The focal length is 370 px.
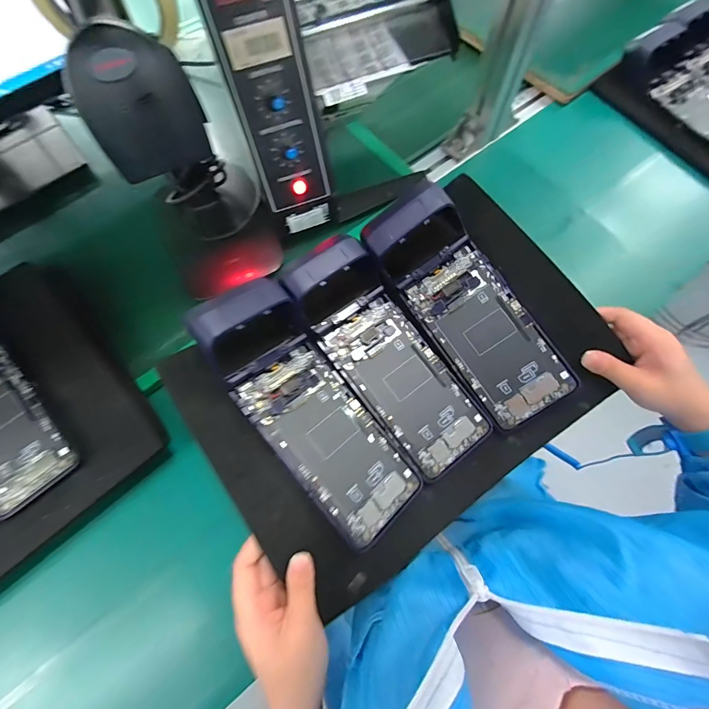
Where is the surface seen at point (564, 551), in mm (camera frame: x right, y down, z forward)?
(139, 131, 243)

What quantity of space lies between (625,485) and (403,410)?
50.3 cm

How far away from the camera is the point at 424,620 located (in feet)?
0.75

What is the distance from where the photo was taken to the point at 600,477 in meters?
0.61

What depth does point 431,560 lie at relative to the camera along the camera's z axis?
0.919 feet

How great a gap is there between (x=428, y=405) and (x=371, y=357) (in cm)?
6.6

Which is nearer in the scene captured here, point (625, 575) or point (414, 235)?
point (625, 575)

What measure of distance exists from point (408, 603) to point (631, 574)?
13.2 cm

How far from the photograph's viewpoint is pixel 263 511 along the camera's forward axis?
0.889ft

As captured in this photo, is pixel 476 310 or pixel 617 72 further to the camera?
pixel 617 72

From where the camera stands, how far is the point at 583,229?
52.2cm

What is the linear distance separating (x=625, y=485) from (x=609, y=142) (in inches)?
21.33

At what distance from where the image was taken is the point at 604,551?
22.6cm

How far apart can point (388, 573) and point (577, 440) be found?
1.602ft

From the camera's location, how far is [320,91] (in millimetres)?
333

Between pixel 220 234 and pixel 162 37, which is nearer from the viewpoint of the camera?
pixel 162 37

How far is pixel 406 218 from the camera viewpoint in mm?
319

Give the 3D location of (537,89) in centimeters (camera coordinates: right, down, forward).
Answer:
(27.5, -39.7, 55.1)

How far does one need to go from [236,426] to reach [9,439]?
22.5 centimetres

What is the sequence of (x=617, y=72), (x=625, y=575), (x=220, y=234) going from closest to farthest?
(x=625, y=575)
(x=220, y=234)
(x=617, y=72)

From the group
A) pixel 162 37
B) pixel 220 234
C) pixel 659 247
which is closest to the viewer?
pixel 162 37

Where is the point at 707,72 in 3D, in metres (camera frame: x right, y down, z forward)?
(0.519, -0.416, 0.540)

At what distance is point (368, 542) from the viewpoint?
27.2cm
